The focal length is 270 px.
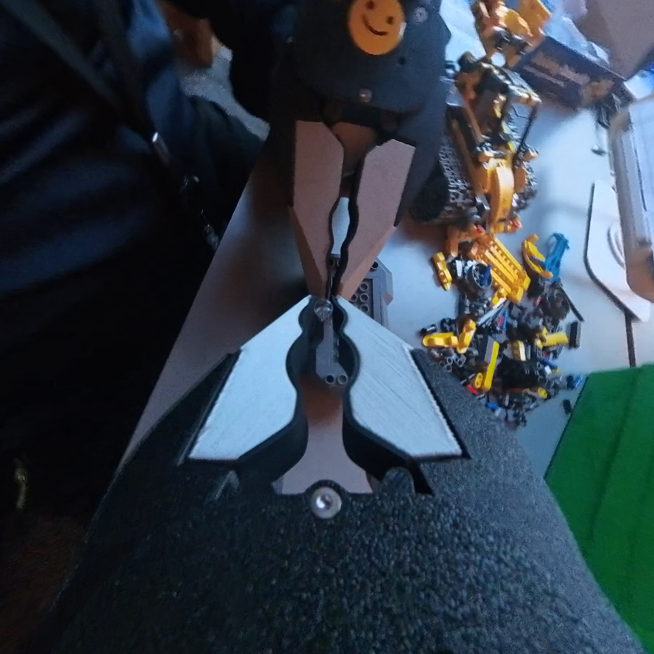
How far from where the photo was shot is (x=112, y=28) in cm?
12.3

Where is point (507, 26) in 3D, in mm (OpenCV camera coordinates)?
(156, -259, 237)

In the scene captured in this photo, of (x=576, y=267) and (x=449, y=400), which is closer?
(x=449, y=400)

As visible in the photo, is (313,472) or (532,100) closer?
(313,472)

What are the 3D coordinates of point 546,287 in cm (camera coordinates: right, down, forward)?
(28.5, -5.1, 35.6)

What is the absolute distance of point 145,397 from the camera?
0.24 meters

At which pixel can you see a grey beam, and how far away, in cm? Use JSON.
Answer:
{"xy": [330, 354], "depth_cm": 17.8}

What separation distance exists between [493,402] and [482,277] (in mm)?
132

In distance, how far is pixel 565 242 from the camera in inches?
14.91

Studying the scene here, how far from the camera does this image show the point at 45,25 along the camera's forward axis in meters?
0.11

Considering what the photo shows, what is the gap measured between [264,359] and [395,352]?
4.5 cm

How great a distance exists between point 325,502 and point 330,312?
0.369 ft

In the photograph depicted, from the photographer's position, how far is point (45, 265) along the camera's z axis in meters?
0.14

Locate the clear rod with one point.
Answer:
(324, 310)

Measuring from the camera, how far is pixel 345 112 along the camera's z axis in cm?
14.3

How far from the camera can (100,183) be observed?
0.15 meters

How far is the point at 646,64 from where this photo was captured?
458mm

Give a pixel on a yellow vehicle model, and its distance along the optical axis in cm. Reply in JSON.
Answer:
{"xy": [495, 159], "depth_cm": 27.1}

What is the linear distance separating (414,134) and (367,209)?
44 mm
